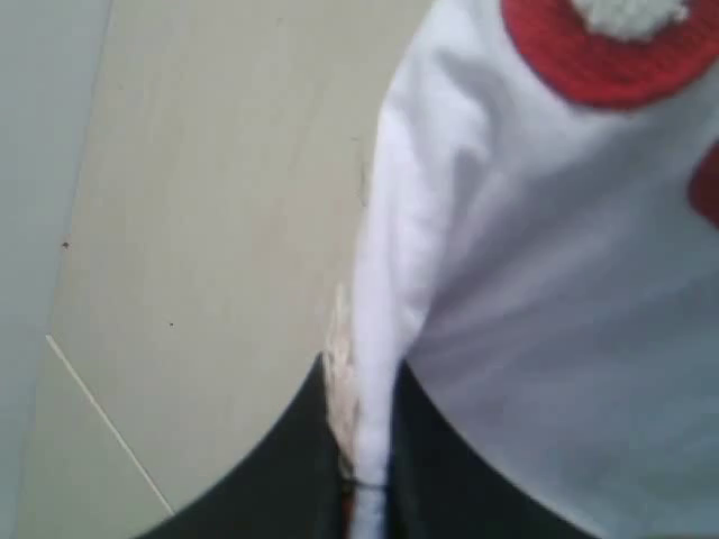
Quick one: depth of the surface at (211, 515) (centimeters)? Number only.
6.2

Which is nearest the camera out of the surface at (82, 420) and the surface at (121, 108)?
surface at (121, 108)

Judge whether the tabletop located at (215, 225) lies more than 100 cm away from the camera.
no

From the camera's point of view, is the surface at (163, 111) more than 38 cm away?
yes

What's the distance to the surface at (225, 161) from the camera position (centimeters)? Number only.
43.6

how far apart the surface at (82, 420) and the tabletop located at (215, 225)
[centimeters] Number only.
32.7

